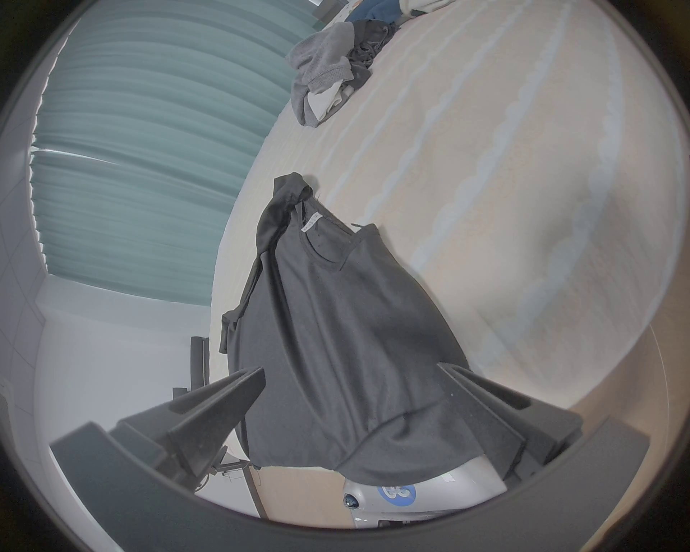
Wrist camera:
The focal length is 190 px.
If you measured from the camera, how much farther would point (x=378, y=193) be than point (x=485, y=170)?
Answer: 0.072 m
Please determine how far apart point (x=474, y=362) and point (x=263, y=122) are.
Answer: 1.707 m
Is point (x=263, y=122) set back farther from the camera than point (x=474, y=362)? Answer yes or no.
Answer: yes
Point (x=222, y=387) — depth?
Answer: 0.062 m
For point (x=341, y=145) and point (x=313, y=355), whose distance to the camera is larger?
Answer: point (x=341, y=145)
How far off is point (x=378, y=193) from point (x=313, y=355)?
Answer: 0.184 m
